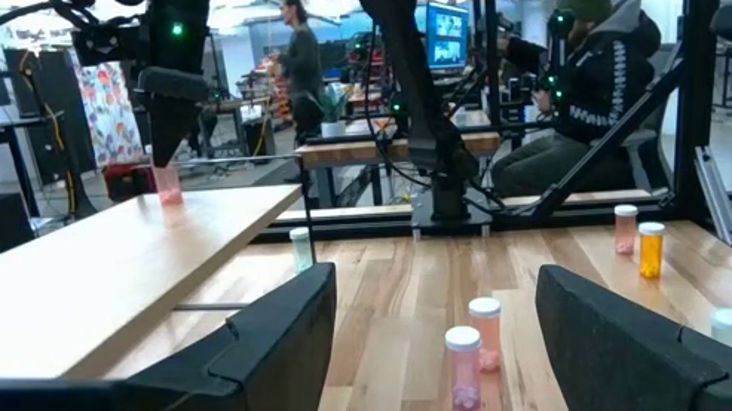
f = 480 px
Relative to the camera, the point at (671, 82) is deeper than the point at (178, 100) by 208 millimetres.
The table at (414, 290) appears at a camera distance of 584 millimetres.
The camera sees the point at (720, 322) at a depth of 329 millimetres.
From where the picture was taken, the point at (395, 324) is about 511 millimetres away.
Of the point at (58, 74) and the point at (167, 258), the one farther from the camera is the point at (58, 74).
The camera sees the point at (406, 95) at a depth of 689 millimetres.
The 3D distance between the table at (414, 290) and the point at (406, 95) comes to 281 millimetres.
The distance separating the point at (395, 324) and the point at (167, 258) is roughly 256 millimetres.
